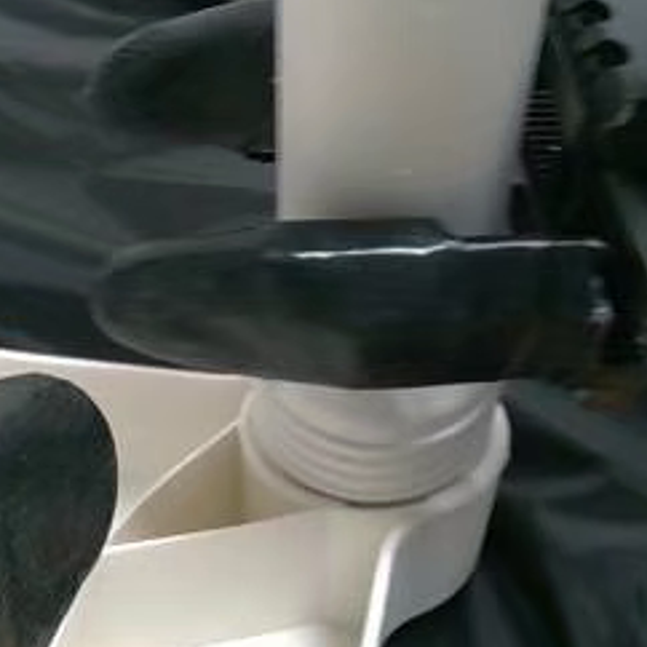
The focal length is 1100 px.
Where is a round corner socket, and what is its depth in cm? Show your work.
Location: (364, 493)
Edges: (241, 442), (487, 447)
Size in the image = √((487 - 241)² + (447 - 442)²) = 246 px
Physical size ≈ 4.7 cm
Depth = focal length × physical size / size in the image = 1100 × 4.7 / 246 = 21.0 cm
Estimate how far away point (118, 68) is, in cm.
20.0
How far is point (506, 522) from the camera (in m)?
0.246
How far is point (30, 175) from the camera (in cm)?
37.9
